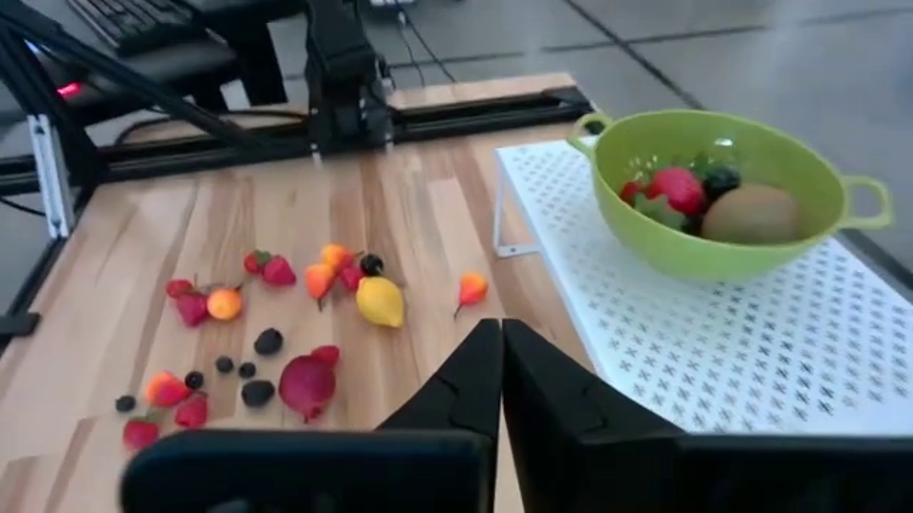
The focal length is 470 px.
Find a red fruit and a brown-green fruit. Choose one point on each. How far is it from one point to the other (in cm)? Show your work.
Red fruit: pixel (674, 184), depth ≈ 29.7 cm
Brown-green fruit: pixel (752, 215), depth ≈ 27.2 cm
Difference in the image plane ≈ 4.2 cm
Depth difference = 29.7 − 27.2 = 2.5 cm
Straight-line distance = √(difference in the image plane² + depth difference²) = √(4.2² + 2.5²) = 4.9 cm
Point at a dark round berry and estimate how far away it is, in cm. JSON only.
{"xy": [267, 344], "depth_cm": 44.2}
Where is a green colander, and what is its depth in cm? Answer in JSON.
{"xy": [658, 137], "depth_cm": 35.5}
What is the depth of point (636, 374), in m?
0.274
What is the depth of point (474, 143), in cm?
70.2
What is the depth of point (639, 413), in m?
0.063
